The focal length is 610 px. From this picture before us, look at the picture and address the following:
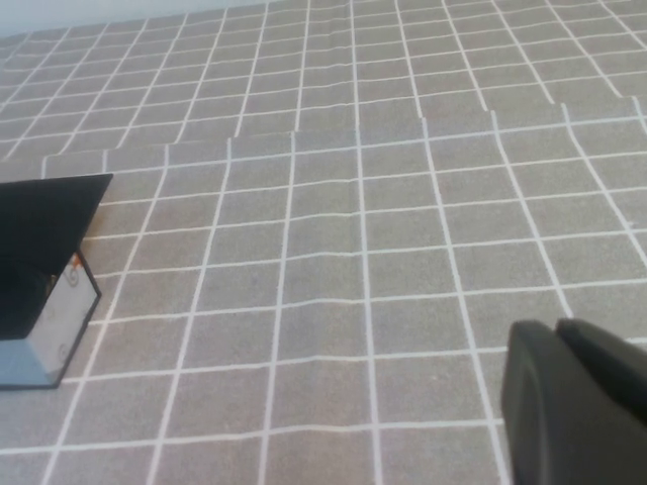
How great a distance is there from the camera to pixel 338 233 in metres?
0.38

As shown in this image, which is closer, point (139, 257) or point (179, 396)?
point (179, 396)

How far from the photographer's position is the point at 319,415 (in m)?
0.28

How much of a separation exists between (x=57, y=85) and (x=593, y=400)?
657 mm

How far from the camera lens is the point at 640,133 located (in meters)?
0.41

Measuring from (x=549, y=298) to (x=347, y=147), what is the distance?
200 mm

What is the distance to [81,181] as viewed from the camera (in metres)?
0.39

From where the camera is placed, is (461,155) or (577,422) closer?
(577,422)

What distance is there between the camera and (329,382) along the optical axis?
11.53 inches

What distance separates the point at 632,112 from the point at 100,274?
1.231 ft

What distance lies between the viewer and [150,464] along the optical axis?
0.898 ft

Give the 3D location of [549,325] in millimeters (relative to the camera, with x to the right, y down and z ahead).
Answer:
(111, 34, 300)

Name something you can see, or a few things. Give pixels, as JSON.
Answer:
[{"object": "glasses case", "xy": [45, 278]}]

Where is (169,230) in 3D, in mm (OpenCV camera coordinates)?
(-101, -16, 407)

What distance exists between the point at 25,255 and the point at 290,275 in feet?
0.48

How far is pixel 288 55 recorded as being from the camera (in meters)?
0.61

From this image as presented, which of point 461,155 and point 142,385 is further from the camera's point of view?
point 461,155

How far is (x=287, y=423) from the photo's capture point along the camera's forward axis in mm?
278
